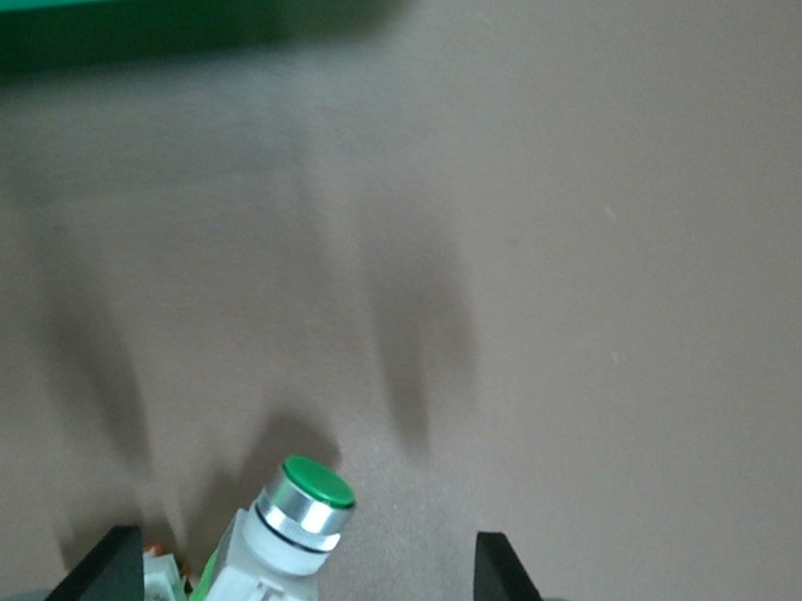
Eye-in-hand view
Operator: what correction lines the end effector up with the green cap seen at (320,482)? horizontal and vertical
A: right by 0.3 centimetres, down by 2.3 centimetres B: right by 0.3 centimetres, up by 2.3 centimetres
Robot: B
Operator: camera to the green cap seen at (320,482) distance pls
A: 6.2 centimetres B: 17.0 centimetres C: 3.8 centimetres D: 10.3 centimetres
Robot: B
